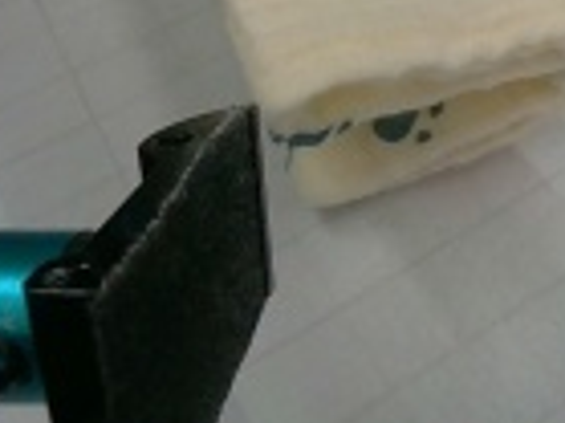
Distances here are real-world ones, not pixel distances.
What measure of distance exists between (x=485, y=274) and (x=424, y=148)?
1.04 inches

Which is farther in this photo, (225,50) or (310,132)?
(225,50)

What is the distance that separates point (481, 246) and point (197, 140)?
0.09 meters

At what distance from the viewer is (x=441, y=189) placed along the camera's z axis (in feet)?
0.59

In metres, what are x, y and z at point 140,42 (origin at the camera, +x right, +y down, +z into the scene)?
(-0.034, -0.043, 0.230)

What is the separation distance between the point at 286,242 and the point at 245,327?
79 mm

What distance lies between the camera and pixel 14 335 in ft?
0.26

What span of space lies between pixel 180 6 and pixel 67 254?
0.17m

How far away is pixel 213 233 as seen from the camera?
9.4 centimetres

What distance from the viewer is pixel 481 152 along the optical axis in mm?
176

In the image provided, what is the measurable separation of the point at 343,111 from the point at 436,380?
5.0 cm

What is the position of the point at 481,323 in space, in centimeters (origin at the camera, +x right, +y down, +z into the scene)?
(3.6, 2.0, 15.9)

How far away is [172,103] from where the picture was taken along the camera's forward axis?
21.4cm

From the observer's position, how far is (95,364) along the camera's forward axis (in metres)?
0.07

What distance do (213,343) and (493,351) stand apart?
76mm

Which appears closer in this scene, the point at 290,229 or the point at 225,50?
the point at 290,229

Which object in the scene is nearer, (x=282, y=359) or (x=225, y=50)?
(x=282, y=359)

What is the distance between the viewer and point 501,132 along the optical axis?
172mm

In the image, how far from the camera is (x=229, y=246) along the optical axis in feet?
0.32

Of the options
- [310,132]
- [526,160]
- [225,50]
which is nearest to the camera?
[310,132]

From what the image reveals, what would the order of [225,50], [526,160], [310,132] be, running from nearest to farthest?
1. [310,132]
2. [526,160]
3. [225,50]

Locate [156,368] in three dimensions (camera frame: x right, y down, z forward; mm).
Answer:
(-10, 13, 81)

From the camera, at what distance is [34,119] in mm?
223
